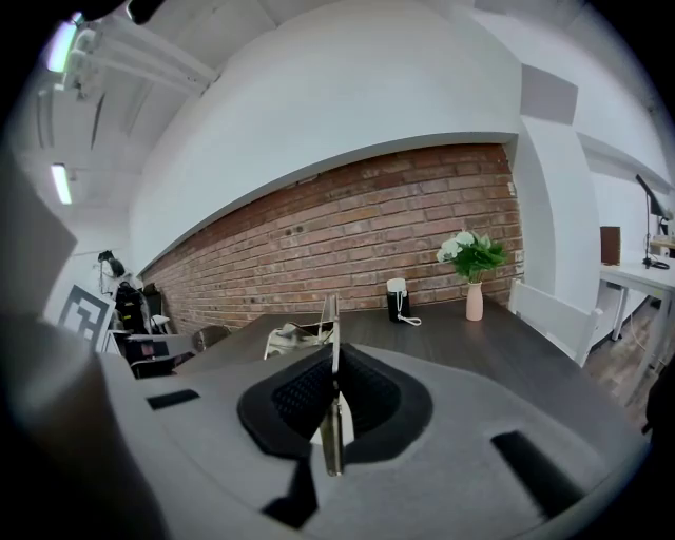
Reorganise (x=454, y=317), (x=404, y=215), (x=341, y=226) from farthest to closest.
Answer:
(x=341, y=226) > (x=404, y=215) > (x=454, y=317)

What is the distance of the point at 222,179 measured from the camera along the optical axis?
2.352 feet

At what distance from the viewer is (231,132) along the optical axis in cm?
65.5

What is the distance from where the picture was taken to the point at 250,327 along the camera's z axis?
0.726 metres

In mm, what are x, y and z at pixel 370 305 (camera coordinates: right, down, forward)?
(146, 186, 725)

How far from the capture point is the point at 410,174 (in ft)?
1.931

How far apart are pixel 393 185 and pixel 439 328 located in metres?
0.580

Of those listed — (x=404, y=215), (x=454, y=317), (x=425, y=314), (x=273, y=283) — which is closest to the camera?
(x=454, y=317)

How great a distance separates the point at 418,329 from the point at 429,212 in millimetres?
464

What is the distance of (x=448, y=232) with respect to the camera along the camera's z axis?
0.583m

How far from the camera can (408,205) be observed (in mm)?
613

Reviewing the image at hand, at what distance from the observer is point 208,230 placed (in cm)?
99.8

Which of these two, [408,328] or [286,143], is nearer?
[408,328]

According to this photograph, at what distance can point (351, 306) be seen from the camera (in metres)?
0.753

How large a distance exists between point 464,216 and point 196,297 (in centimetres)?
205.2

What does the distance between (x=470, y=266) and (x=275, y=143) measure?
35.44 inches

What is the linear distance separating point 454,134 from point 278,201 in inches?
33.24

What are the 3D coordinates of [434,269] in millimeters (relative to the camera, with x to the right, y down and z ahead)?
(404, 17, 622)

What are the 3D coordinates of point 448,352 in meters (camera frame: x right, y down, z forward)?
(0.282, 0.225, 0.333)

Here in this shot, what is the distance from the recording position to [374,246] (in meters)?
0.680

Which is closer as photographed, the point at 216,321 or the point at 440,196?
the point at 440,196

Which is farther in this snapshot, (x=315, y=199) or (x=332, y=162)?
(x=315, y=199)

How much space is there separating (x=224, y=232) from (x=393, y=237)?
107.0cm
